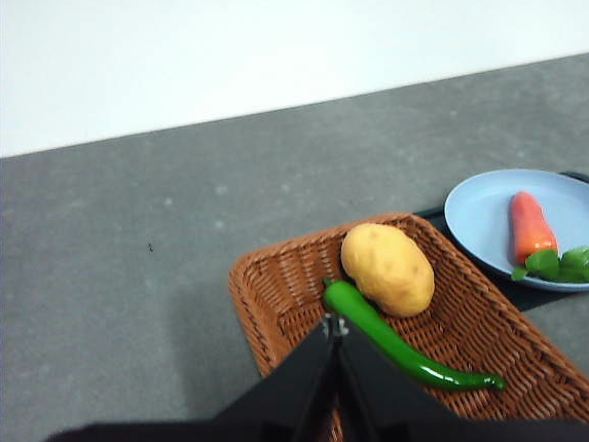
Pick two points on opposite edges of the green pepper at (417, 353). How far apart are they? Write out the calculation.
Actual span ~ 14.0 cm
Endpoints: (324, 295), (474, 388)
Span in the image = sqrt((474 - 324)**2 + (388 - 295)**2) = 176 px
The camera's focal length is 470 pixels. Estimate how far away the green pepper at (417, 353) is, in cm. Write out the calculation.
Depth = focal length * actual span / span in the image = 470 * 14.0 / 176 = 37.4 cm
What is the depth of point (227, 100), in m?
0.74
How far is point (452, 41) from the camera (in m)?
0.84
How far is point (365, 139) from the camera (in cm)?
70.0
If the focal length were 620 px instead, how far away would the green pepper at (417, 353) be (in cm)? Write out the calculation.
Depth = focal length * actual span / span in the image = 620 * 14.0 / 176 = 49.3 cm
